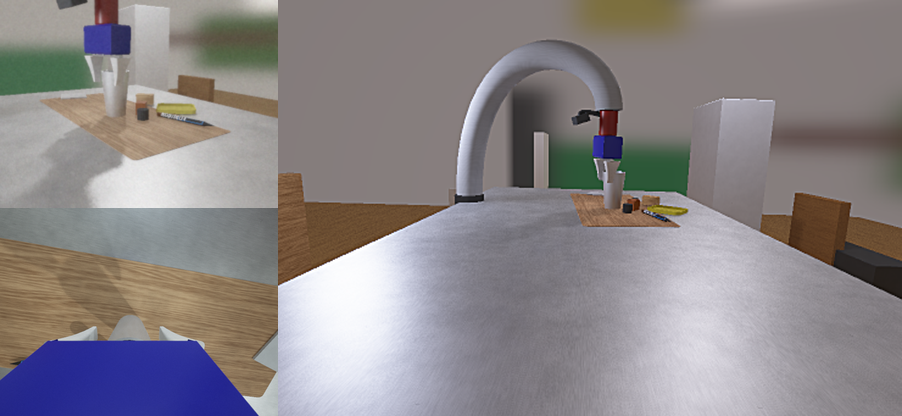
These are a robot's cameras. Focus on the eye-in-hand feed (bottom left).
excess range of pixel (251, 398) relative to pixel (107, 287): 8.5 cm
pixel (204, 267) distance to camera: 23.9 cm
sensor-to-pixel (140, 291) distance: 24.4 cm
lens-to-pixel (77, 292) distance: 24.0 cm
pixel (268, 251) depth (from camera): 23.7 cm
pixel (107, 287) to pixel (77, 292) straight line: 5.1 cm
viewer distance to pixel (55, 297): 24.0 cm
